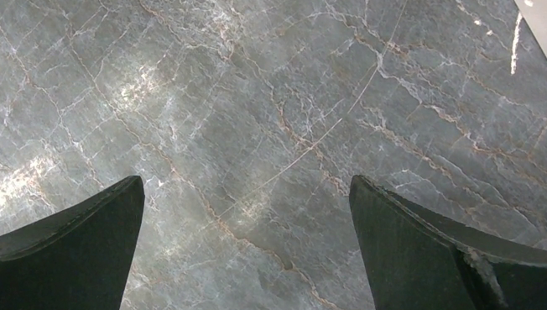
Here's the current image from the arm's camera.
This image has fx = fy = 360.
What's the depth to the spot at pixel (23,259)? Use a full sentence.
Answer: The depth of the spot at pixel (23,259) is 6.8 centimeters.
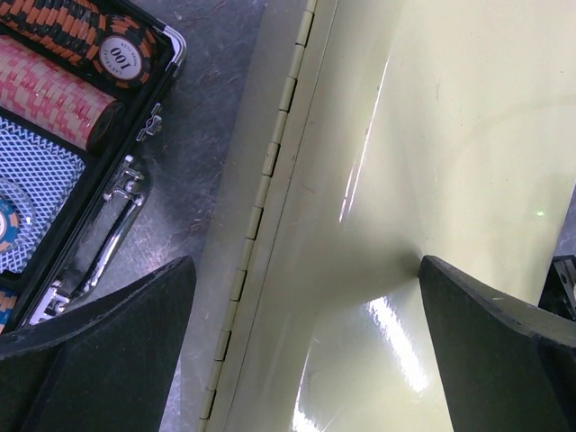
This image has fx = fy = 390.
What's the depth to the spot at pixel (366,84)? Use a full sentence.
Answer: The depth of the spot at pixel (366,84) is 13.4 centimeters.
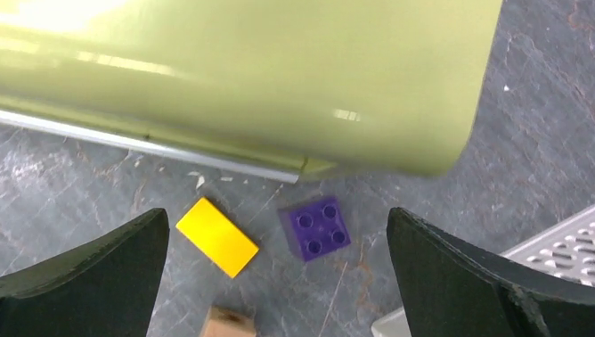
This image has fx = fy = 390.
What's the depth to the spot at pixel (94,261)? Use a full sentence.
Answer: The depth of the spot at pixel (94,261) is 8.9 centimeters.
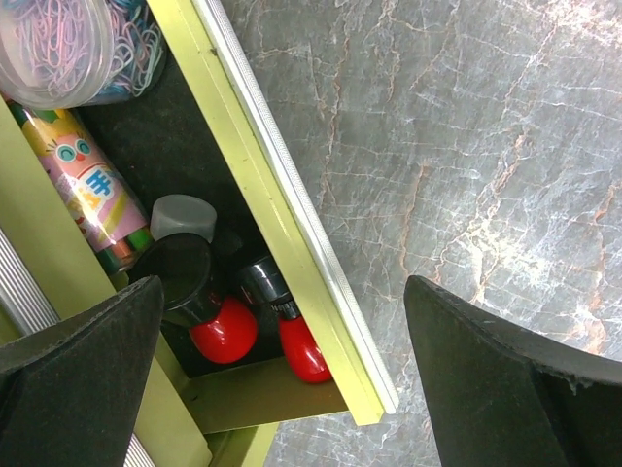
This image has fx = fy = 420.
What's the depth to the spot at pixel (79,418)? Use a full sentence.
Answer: The depth of the spot at pixel (79,418) is 8.6 centimeters.
